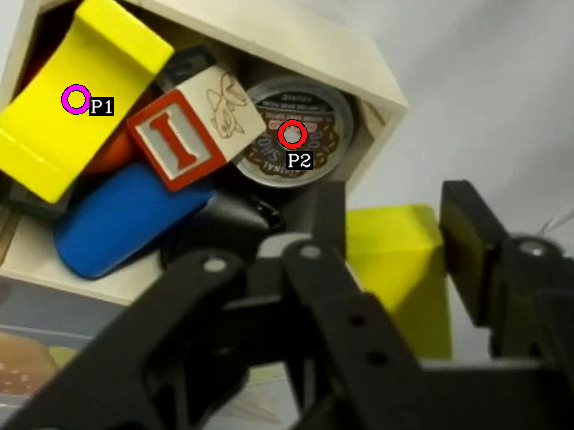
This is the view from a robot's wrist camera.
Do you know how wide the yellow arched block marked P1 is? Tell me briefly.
Just about 3.0 centimetres.

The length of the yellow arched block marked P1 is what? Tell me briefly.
around 6.2 centimetres

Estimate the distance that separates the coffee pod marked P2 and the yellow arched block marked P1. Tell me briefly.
It's about 8.1 centimetres.

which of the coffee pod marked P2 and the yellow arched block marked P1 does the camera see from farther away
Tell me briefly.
The coffee pod.

